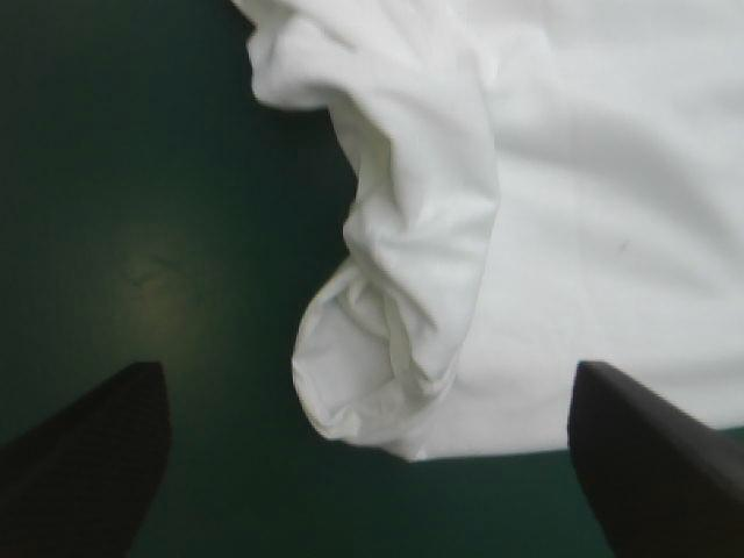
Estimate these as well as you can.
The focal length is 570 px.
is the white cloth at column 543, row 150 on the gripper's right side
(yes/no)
Yes

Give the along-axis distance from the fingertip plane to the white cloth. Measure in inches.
Approximately 6in

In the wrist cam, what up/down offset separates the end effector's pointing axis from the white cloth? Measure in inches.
Up 1in

